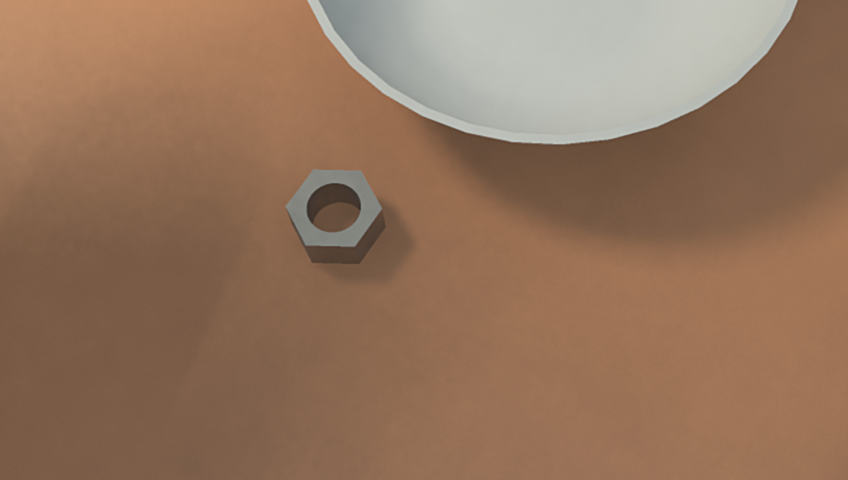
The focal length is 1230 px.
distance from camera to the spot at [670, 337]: 36.5 centimeters
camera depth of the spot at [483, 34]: 40.8 centimeters
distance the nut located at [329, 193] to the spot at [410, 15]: 7.0 centimeters
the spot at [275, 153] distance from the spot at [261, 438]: 9.4 centimeters
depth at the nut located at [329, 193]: 38.4 centimeters
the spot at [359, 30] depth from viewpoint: 38.9 centimeters
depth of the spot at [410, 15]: 41.0 centimeters
